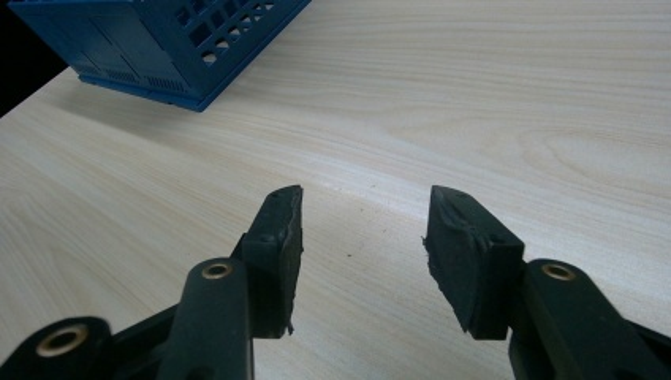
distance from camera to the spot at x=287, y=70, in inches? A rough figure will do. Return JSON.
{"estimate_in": 12}
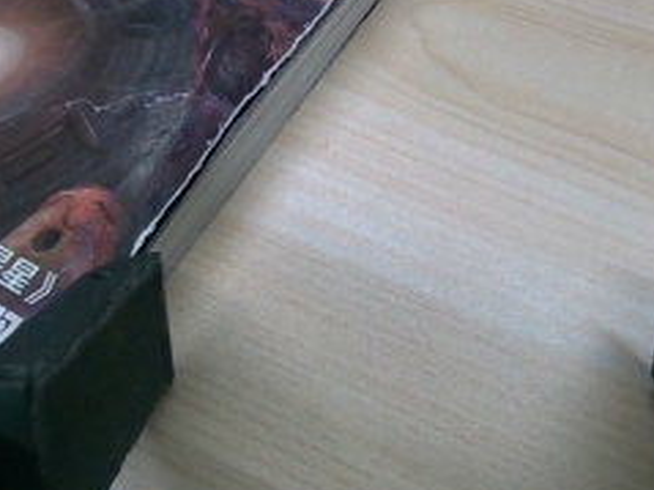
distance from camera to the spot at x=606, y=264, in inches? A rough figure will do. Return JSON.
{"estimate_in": 4}
